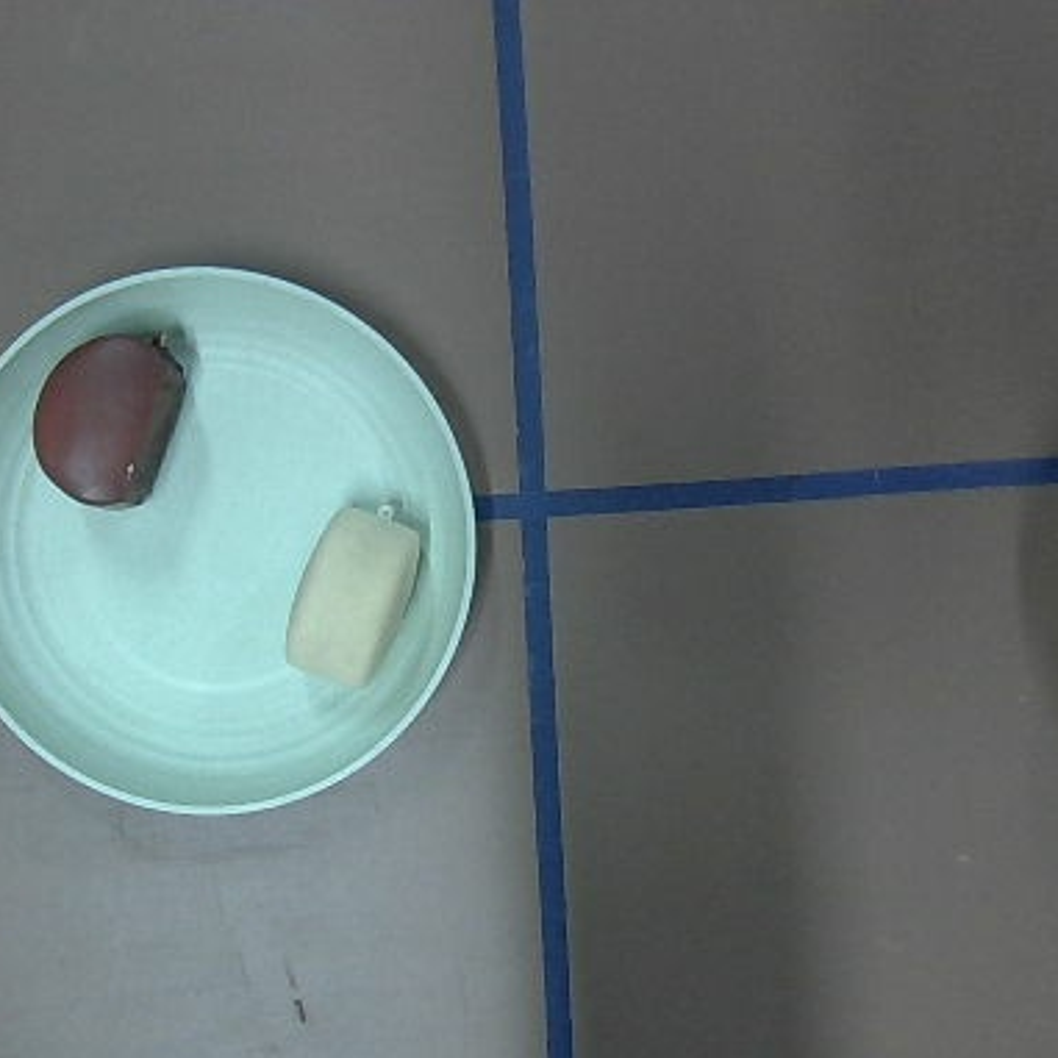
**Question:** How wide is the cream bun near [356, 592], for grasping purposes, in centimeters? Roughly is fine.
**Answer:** Somewhere near 4 centimeters.

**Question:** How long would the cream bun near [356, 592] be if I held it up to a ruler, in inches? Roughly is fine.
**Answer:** Approximately 3 inches.

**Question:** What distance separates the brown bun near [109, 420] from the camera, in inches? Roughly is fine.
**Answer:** Roughly 18 inches from the viewpoint.

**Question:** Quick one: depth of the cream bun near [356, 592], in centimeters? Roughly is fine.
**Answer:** Around 46 centimeters.

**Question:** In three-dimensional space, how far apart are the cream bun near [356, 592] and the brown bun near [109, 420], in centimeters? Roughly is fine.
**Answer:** I get 11 centimeters.

